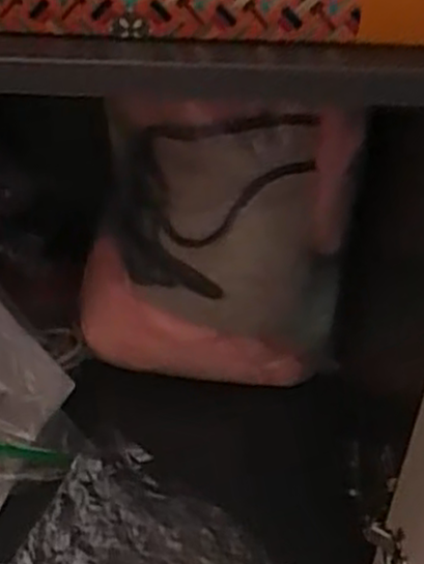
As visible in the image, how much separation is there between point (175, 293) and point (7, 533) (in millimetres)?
264

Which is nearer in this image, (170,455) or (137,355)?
(137,355)

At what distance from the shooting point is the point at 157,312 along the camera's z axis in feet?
2.456

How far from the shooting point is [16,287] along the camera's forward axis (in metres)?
0.824

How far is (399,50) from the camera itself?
42.5cm

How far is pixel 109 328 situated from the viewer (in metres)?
0.774

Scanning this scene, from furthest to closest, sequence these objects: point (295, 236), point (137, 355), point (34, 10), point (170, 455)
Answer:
point (170, 455), point (137, 355), point (295, 236), point (34, 10)

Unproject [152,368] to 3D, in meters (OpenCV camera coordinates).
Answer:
(-0.060, 0.088, 0.793)

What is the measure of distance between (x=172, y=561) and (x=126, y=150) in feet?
1.235

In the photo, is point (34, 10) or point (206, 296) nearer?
point (34, 10)

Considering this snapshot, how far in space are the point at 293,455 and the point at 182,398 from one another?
5.48 inches

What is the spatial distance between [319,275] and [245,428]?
0.219m

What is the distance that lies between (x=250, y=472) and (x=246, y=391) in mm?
96

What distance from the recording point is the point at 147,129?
68.8cm

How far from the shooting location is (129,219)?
716 mm

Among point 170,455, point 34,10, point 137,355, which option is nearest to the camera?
point 34,10

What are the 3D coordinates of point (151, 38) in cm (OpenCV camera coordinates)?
(-3.1, -12.2, 41.7)

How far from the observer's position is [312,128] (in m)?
0.662

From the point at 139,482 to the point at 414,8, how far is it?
380 mm

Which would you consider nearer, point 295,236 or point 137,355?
point 295,236

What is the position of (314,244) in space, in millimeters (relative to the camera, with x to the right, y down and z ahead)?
(88, -30, 707)

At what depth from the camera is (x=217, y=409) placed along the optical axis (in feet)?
2.808

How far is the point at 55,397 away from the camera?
733mm
